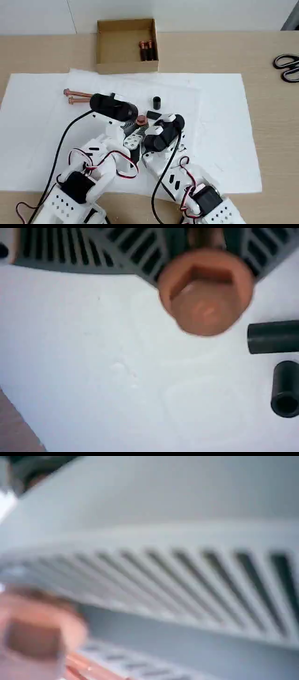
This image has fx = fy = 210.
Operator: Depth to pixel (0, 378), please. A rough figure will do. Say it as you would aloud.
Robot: Twenty centimetres
